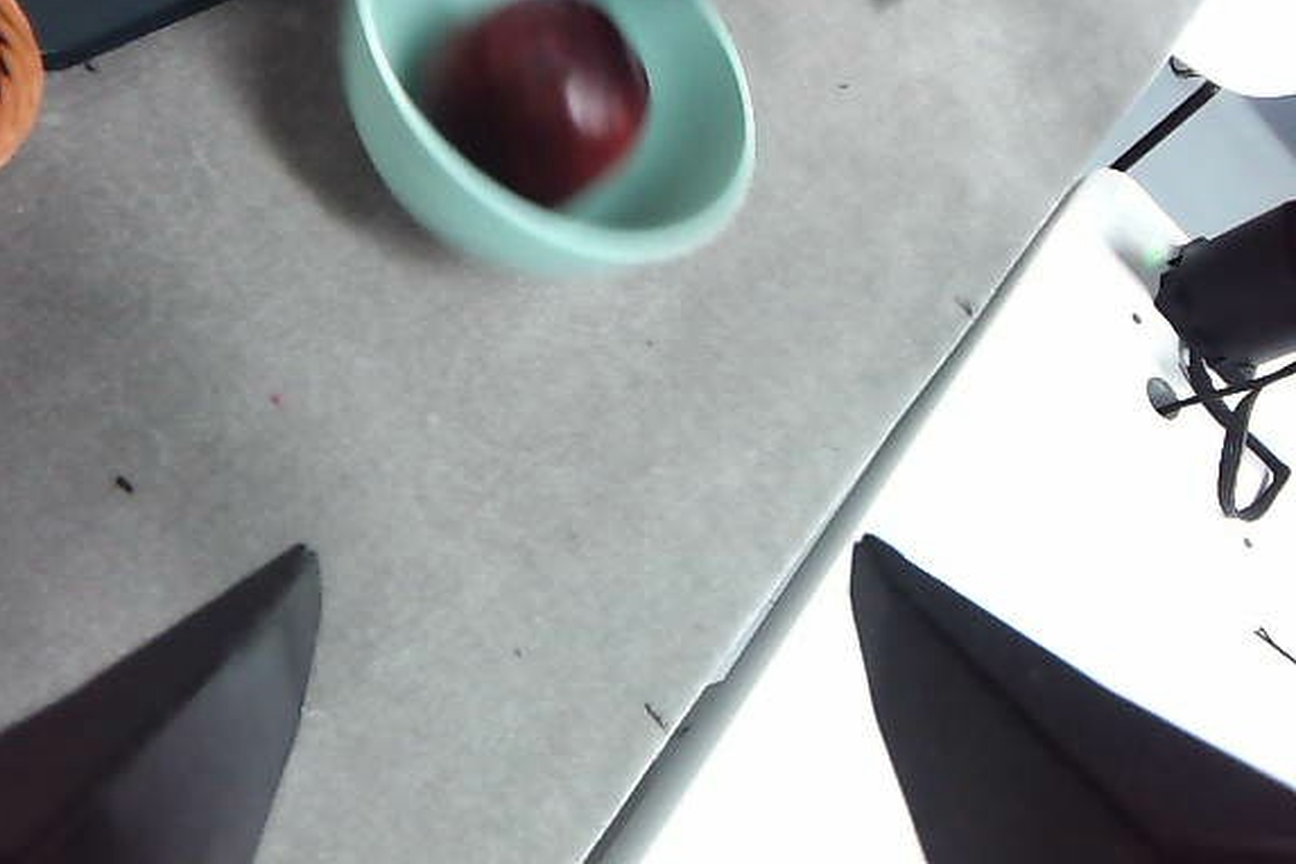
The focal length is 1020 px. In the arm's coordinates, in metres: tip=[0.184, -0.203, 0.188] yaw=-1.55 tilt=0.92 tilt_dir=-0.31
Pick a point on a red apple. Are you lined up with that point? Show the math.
Red apple: pixel (539, 84)
Going straight down, the gripper lands at: (336, 731)
Gap right in the picture ≈ 0.024 m
Gap up in the picture ≈ 0.160 m
Picture right, in the arm's axes = (cos(yaw), sin(yaw)) = (cos(-1.55), sin(-1.55)) = (0.021, -1.000)
Picture up, in the arm's axes = (-sin(yaw), cos(yaw)) = (1.000, 0.021)
Move = gap right * picture right + gap up * picture up = 0.024 * (0.021, -1.000) + 0.160 * (1.000, 0.021) = (0.161, -0.021) m
Goal = tip + move = (0.184, -0.203) + (0.161, -0.021) = (0.345, -0.224) m
Length of the move = sqrt(0.161^2 + (-0.021)^2) = 0.162 m
Lined up (within 0.02 m)? 0.162 >= 0.02, so no
